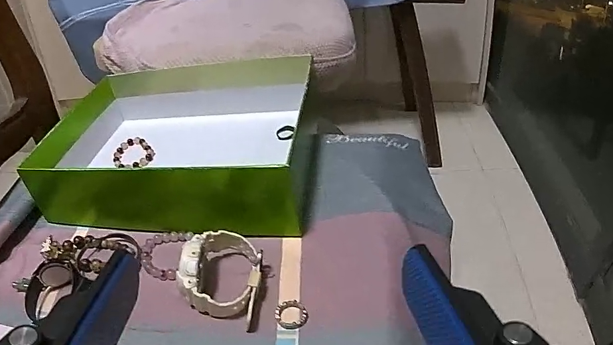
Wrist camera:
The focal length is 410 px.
- If the camera panned right, would the box at (204, 138)'s distance from the centre of the view grow?
= yes
- If you pull the box at (204, 138) toward the centre of the photo, on which side of it are you, right or left?
= right
